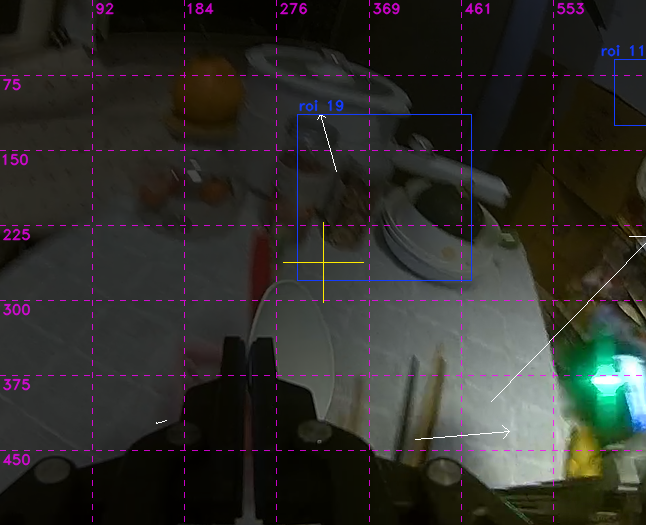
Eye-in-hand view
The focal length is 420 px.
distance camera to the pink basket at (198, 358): 0.233 m
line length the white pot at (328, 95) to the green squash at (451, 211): 0.202 m
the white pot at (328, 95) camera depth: 0.453 m
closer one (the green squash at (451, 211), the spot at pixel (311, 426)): the spot at pixel (311, 426)
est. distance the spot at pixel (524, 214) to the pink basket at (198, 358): 1.172 m
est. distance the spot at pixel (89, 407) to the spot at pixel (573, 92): 1.289 m
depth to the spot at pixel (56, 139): 0.507 m
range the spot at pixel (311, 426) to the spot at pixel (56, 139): 0.614 m
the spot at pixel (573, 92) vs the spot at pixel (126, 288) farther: the spot at pixel (573, 92)
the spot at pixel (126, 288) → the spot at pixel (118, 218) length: 0.116 m
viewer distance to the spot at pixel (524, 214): 1.161 m
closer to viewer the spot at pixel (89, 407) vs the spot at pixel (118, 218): the spot at pixel (89, 407)
